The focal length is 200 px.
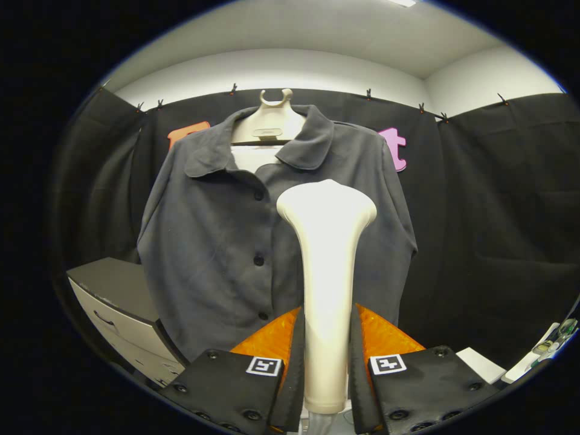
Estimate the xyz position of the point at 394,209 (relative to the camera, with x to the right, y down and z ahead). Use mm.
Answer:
(148, -14, 253)

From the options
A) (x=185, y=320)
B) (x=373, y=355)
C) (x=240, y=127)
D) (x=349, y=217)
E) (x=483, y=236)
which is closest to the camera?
(x=373, y=355)

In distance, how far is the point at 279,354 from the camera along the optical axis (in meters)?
0.070

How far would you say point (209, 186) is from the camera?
0.947 feet

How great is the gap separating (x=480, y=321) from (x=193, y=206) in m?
1.319

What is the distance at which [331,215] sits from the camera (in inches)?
5.76

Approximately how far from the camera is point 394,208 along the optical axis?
0.255 meters

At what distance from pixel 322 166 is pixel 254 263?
0.190 metres

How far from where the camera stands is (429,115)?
0.918 m

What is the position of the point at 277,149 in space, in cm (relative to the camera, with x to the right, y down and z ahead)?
(-2.5, -12.5, 30.3)

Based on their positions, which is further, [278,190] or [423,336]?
[423,336]

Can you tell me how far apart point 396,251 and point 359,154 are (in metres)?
0.186

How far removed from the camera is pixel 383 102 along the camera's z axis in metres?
0.931

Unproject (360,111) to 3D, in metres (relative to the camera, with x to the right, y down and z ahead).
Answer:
(0.367, -0.703, 0.923)

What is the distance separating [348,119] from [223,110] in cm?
74.3

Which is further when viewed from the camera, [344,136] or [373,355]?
[344,136]

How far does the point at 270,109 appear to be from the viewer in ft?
1.077

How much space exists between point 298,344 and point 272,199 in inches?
8.56

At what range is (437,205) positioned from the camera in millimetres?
871

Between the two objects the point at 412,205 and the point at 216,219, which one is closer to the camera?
the point at 216,219

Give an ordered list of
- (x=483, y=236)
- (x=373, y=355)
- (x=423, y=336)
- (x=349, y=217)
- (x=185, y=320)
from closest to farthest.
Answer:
(x=373, y=355) < (x=349, y=217) < (x=185, y=320) < (x=483, y=236) < (x=423, y=336)

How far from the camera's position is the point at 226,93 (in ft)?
3.297

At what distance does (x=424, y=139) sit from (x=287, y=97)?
1.031 m
